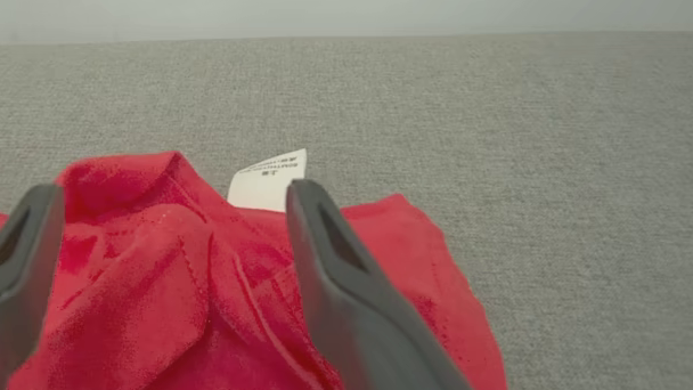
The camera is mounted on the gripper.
Query: Tell me how far into the scene the white label at (270, 178) sits, measured from the camera. Give it in cm. Roughly is fine. Answer in JSON.
Result: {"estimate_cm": 20}
Query: What's the depth of the spot at pixel (2, 119) in this frame, in cm? Roughly is fine. Answer in JSON.
Result: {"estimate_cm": 25}
Query: Compute the depth of the spot at pixel (347, 165) in camera coordinates. Give it in cm. Roughly is fine. Answer in JSON.
Result: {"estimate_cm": 24}
Query: Find the distance between the spot at pixel (421, 25) and the camera. Give it in cm. Roughly is fine. Answer in JSON.
Result: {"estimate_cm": 51}
Query: Looking from the camera, how much further away is the spot at pixel (414, 105) than the spot at pixel (576, 360), in cm? Roughly is fine. Answer in JSON.
Result: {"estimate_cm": 10}
Query: Report the depth value at the spot at pixel (157, 129). Give it in cm. Roughly is fine. Answer in JSON.
Result: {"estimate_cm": 25}
